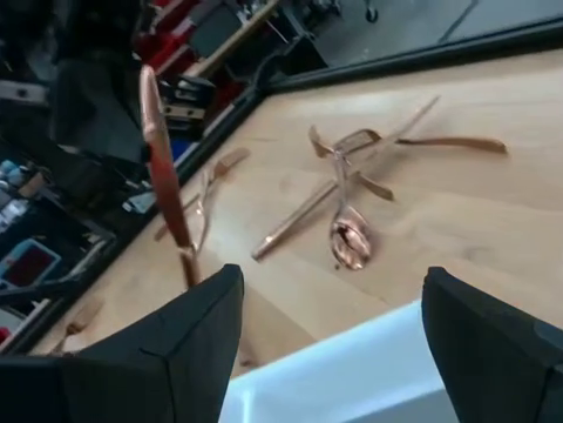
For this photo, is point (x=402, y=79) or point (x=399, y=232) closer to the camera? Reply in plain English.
Going with point (x=399, y=232).
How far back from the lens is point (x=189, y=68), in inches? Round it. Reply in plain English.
The camera is 128 inches from point (x=189, y=68).
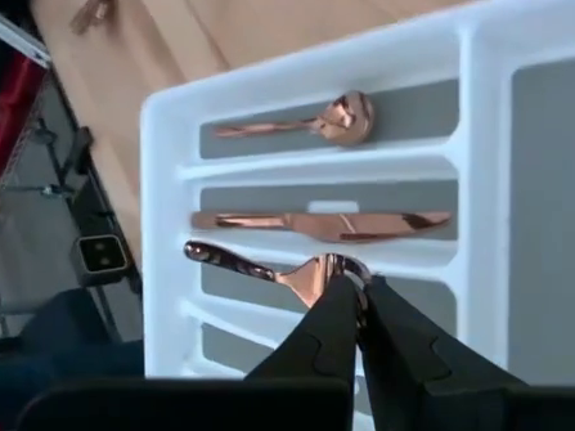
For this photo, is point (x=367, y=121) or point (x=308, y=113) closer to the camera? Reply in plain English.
Going with point (x=367, y=121).
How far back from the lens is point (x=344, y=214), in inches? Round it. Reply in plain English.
The camera is 11 inches from point (x=344, y=214).
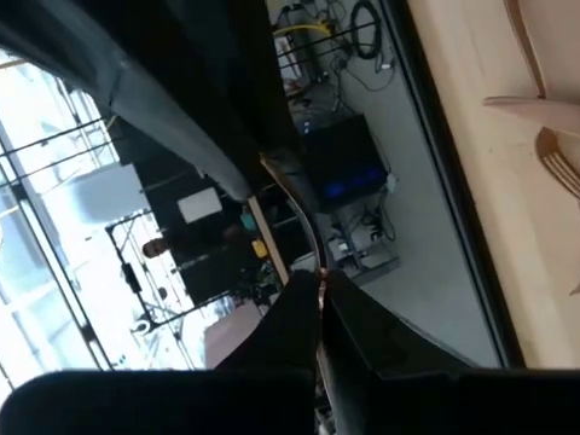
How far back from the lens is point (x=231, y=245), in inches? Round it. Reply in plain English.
The camera is 117 inches from point (x=231, y=245).
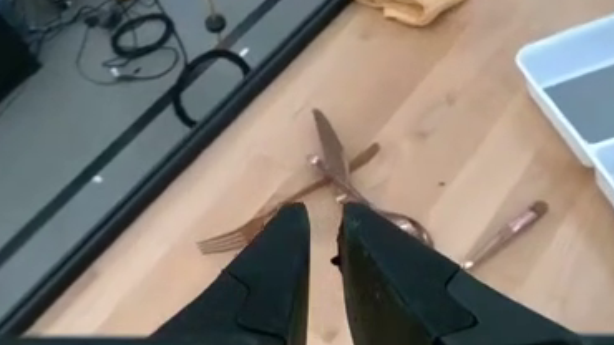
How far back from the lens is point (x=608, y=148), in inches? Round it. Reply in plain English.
The camera is 17 inches from point (x=608, y=148).
